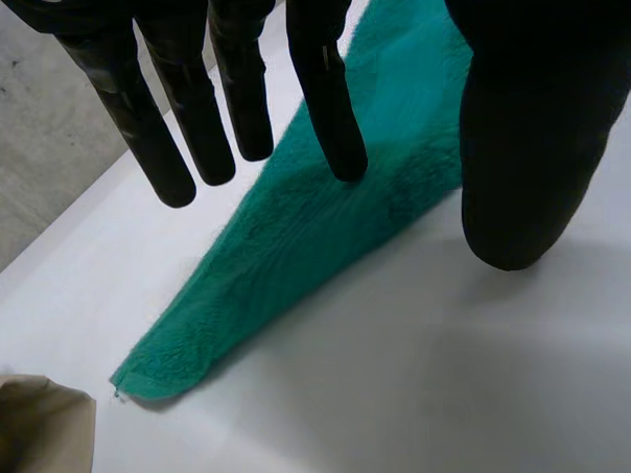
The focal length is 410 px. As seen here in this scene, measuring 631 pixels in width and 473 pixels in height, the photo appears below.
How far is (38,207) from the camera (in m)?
0.543

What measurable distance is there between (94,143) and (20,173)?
0.106m

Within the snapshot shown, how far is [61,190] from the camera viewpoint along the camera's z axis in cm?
56.3

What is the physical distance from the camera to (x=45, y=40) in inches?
21.67

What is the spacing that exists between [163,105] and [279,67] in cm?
32.7

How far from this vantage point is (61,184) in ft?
1.844

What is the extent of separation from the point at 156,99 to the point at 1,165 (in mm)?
239

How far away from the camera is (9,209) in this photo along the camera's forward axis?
52.0 centimetres

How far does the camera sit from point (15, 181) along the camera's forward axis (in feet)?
1.722

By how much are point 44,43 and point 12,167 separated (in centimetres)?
17.6

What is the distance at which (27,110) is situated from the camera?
21.05 inches

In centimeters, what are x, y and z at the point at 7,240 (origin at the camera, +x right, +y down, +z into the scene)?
(-39.7, 0.5, 51.9)

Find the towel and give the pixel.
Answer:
[321, 219]

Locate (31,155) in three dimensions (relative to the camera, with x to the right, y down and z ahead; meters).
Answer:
(-0.377, -0.108, 0.538)

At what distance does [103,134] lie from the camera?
23.72 inches
